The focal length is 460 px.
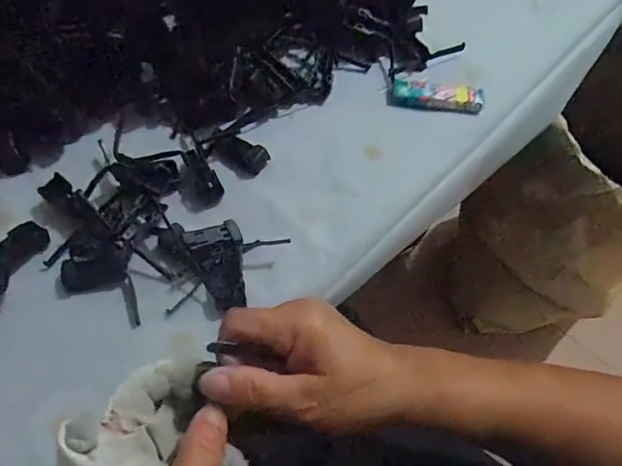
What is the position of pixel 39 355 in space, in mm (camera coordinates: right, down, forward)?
(-185, 85, 306)

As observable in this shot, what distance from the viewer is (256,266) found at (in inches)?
13.24

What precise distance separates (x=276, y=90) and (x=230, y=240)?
155 millimetres

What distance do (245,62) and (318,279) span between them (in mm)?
192

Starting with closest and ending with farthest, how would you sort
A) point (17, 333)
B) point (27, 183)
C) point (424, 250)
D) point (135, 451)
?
point (135, 451) < point (17, 333) < point (27, 183) < point (424, 250)

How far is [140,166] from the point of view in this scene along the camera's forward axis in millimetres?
368

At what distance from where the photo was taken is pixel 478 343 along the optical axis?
0.986m

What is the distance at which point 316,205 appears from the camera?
37.2 centimetres

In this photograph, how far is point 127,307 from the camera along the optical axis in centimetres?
32.4

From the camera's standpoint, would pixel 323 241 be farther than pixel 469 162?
No

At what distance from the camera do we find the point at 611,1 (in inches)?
19.69

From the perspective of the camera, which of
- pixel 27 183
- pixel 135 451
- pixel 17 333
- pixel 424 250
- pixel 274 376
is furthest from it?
pixel 424 250

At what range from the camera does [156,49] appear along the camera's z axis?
1.307 ft

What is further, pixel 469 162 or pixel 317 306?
pixel 469 162

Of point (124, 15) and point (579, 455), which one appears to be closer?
point (579, 455)

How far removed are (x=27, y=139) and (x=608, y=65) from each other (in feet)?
2.537

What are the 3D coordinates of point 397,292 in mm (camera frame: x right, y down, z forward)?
(192, 137, 1004)

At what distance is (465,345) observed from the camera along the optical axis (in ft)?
3.189

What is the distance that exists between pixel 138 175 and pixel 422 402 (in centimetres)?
26.9

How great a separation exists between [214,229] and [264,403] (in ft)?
0.496

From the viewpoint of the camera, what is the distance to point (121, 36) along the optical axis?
389 mm

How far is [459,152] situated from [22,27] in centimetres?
35.6

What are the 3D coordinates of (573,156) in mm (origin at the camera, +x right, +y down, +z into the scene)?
(265, -73, 475)
